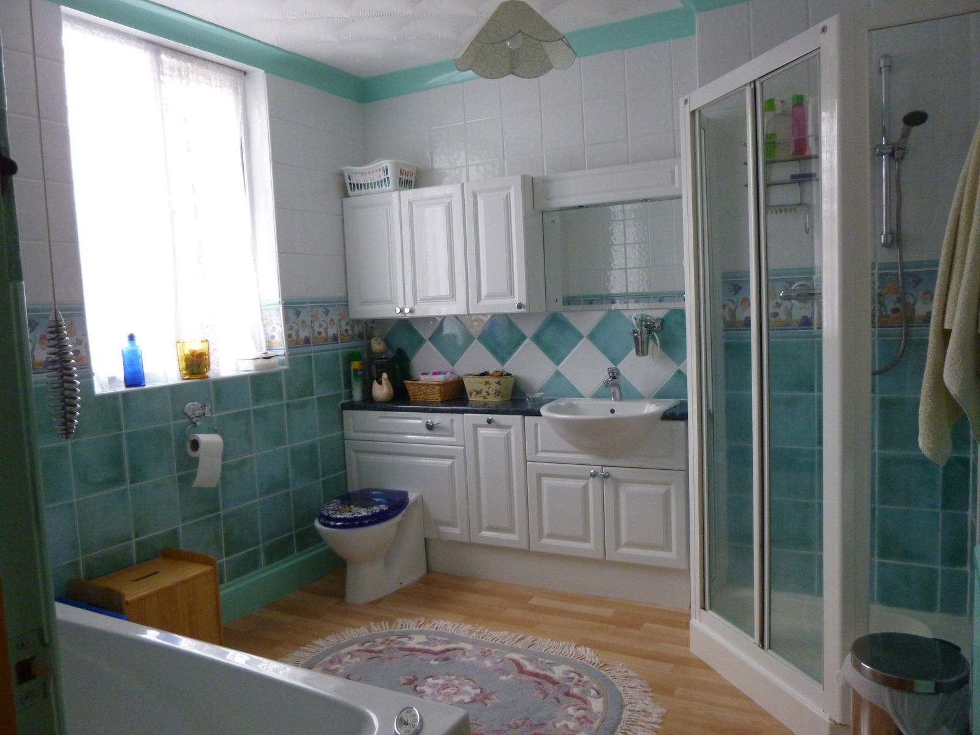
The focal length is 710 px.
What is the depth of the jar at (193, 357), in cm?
289.3
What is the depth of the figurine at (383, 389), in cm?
347.6
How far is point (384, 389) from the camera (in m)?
3.427
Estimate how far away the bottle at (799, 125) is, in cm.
249.8
